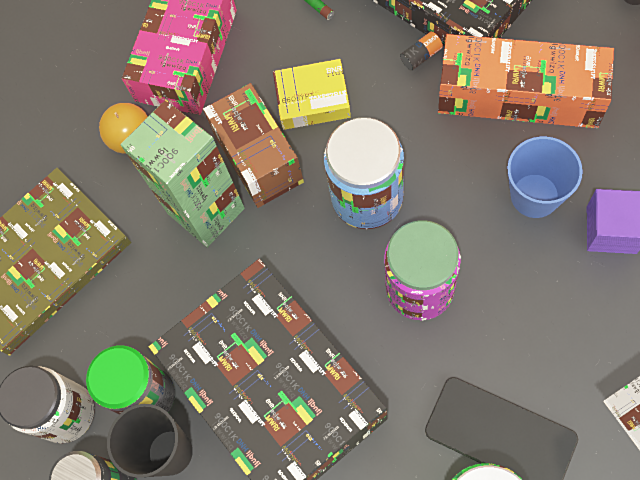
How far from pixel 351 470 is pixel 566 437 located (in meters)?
0.238

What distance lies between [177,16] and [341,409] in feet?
1.792

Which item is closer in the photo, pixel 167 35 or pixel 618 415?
pixel 618 415

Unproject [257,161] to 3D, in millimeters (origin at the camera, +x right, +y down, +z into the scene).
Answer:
(-73, -92, 1021)

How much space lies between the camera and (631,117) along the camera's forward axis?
1081 millimetres

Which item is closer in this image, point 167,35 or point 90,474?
point 90,474

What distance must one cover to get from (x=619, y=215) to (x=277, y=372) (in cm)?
42.0

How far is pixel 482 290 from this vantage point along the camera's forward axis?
3.358 ft

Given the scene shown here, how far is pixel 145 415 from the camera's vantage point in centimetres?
92.4

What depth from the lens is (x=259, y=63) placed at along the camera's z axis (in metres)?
1.153

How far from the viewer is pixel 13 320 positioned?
1.035 meters

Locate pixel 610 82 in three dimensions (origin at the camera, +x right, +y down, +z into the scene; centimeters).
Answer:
(33.9, -18.4, 101.9)

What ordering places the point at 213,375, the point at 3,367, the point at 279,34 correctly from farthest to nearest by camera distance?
1. the point at 279,34
2. the point at 3,367
3. the point at 213,375

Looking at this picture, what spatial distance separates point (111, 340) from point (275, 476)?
281 mm

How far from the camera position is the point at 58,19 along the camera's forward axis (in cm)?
120.4

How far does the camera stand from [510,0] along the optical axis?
3.576 ft

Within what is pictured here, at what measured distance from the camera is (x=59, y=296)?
1.041 metres

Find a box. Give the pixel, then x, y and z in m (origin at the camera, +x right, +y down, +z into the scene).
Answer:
(311, 94), at (-0.011, -0.183, 1.098)
